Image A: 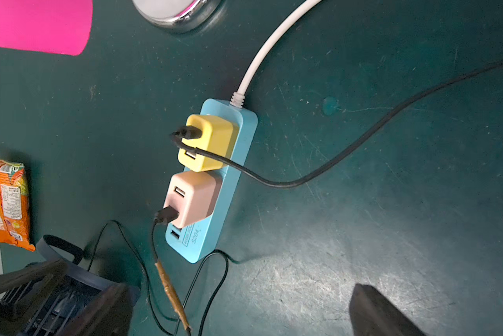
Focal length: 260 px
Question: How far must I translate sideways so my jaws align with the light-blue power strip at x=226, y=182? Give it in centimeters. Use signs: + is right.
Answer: -0.6

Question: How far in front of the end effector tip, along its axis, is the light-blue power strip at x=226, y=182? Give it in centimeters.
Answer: 16.4

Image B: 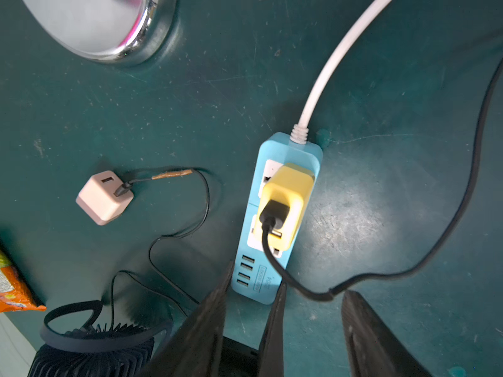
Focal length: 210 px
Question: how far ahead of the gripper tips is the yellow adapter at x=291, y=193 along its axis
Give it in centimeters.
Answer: 5.1

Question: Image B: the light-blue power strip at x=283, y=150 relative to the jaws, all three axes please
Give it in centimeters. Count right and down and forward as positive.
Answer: [+0.4, -4.0, +8.6]

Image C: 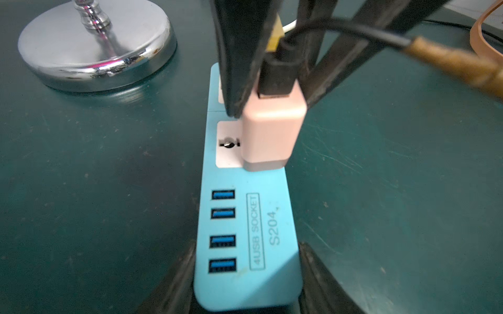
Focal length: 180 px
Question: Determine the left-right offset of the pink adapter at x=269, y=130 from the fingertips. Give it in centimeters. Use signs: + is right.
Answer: +0.8

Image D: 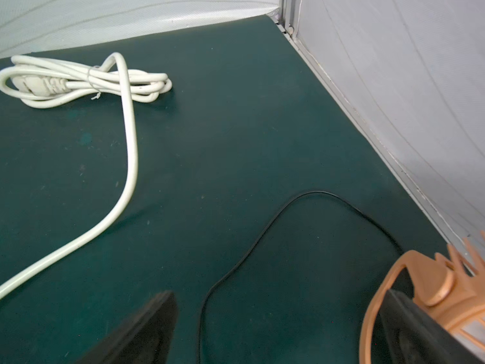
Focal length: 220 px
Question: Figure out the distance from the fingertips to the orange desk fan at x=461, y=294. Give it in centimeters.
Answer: 9.3

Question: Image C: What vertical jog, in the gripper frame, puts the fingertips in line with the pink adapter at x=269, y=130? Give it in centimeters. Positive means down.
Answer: -6.3

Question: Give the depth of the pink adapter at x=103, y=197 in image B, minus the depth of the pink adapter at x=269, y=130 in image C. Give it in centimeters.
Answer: 15.9

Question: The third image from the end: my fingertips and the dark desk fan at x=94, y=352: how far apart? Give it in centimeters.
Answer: 28.3

